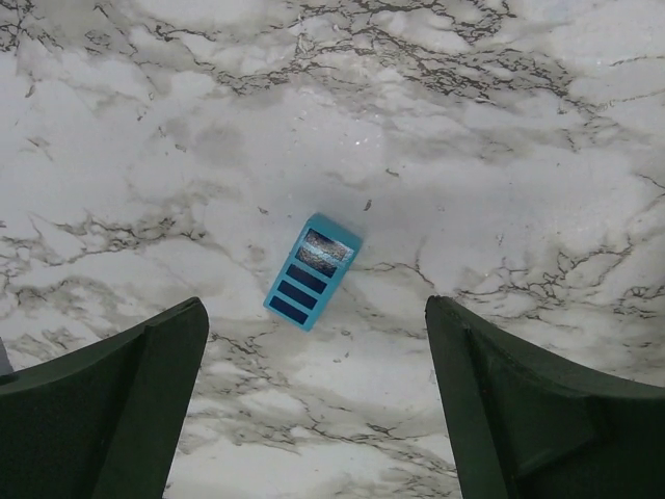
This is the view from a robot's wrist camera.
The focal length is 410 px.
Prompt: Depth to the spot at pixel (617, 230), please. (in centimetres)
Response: 18.0cm from the camera.

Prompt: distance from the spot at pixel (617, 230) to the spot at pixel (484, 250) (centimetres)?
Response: Roughly 5.7cm in a straight line.

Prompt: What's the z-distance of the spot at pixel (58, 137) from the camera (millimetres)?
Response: Depth: 227mm.

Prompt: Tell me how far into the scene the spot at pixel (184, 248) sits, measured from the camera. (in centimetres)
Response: About 23.5cm from the camera.

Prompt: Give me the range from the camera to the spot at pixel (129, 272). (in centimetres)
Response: Roughly 25.0cm from the viewpoint.

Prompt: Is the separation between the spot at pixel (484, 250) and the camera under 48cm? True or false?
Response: true

